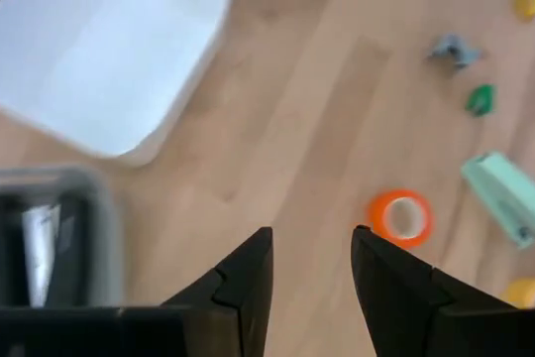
The gap from the gripper tips to the mint-green stapler is around 0.344 meters.
Along where the gripper points, the separation between its tips and the orange tape roll at column 407, row 238 is 0.188 meters.
To be in line with the orange tape roll at column 407, row 238, the fingertips should slide 0.117 meters to the right.
On the wrist cam picture, the orange tape roll at column 407, row 238 is away from where the fingers aim, vertically, by 0.108 meters down.
